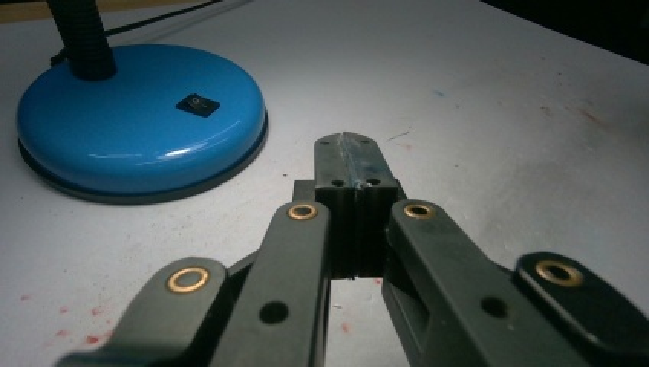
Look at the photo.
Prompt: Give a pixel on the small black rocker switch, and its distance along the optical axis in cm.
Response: <198, 104>, 20.2cm

